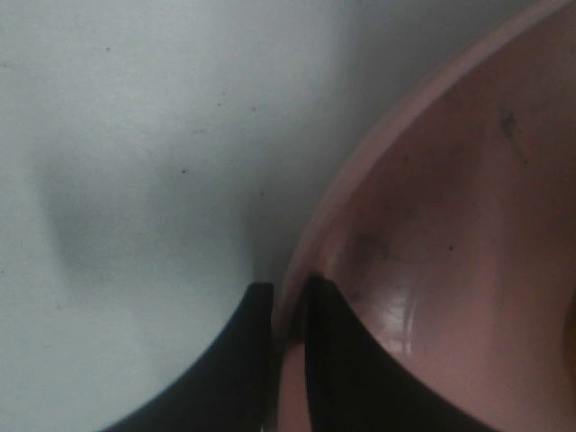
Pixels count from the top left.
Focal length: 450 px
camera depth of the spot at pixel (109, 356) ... 0.132 meters
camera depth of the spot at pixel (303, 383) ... 0.125 meters
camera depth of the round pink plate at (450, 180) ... 0.116 meters
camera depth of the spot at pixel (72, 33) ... 0.103 meters
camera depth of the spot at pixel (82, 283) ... 0.124 meters
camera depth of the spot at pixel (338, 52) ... 0.109 meters
